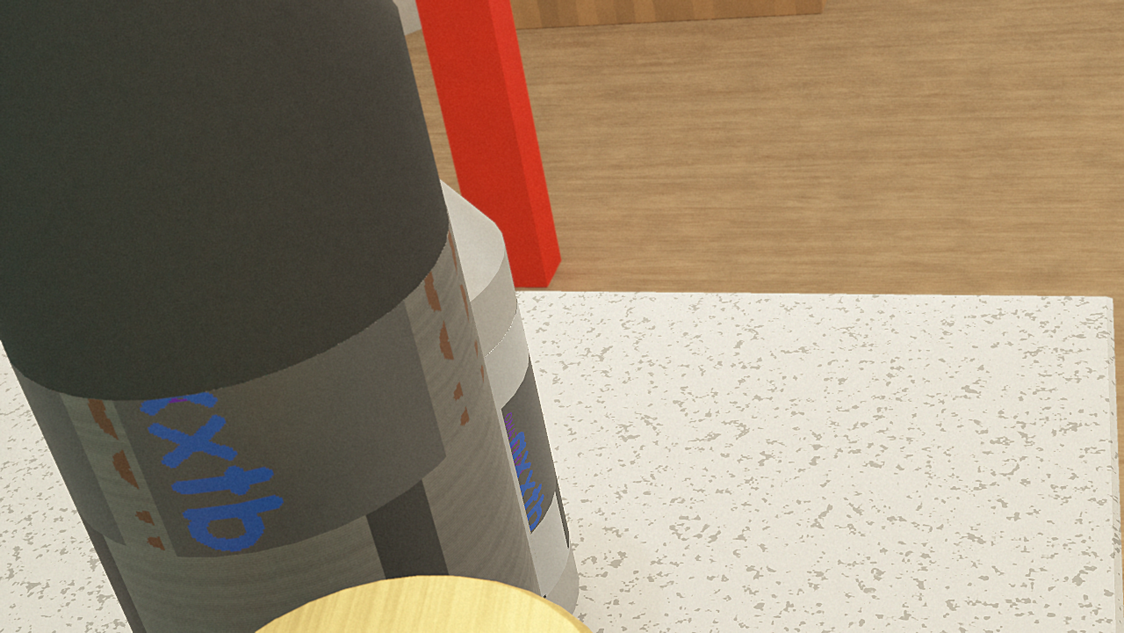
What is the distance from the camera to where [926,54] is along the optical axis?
2611mm

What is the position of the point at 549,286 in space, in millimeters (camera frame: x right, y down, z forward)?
(-19, -45, 2172)

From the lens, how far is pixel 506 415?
33.3cm

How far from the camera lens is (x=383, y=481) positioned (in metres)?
0.234

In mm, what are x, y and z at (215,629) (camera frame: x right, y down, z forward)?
(-57, 52, 242)

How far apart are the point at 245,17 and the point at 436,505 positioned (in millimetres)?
88

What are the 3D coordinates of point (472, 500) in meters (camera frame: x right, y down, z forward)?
(-0.015, 0.032, 0.253)

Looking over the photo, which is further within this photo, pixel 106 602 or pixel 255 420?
pixel 106 602

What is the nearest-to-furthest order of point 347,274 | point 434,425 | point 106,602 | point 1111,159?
point 347,274 → point 434,425 → point 106,602 → point 1111,159

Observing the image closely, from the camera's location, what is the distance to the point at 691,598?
37.5cm

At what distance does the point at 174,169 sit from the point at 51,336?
36 mm

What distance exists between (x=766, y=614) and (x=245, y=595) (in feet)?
0.548

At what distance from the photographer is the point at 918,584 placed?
1.198 ft

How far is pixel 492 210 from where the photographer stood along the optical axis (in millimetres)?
2112

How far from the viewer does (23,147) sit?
0.197 meters

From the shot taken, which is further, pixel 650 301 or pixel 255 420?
pixel 650 301

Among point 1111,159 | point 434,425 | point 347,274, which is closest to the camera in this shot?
point 347,274

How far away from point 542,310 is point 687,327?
0.053 meters

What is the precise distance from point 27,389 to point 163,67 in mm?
65

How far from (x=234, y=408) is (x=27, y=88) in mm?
54

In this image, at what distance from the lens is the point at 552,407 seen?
1.489 ft

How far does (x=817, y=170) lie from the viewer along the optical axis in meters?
2.325
